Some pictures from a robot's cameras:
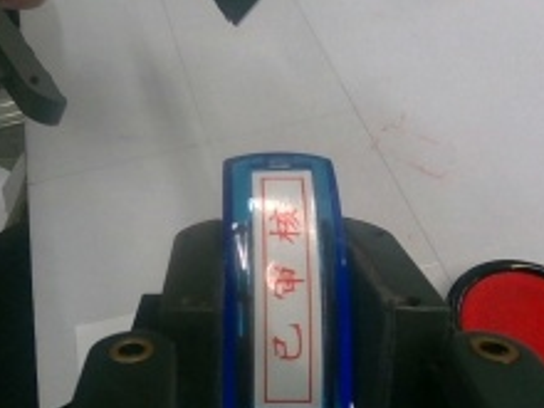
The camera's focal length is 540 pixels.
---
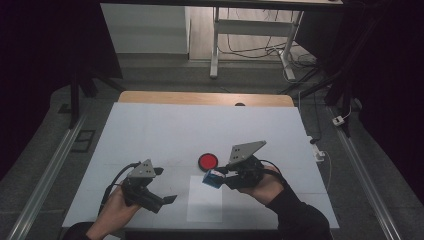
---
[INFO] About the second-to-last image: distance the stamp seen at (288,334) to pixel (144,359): 0.026 m
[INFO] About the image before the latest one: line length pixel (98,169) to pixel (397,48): 0.210 m
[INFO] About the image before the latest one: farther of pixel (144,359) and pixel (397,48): pixel (397,48)
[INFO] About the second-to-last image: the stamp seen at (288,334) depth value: 0.084 m
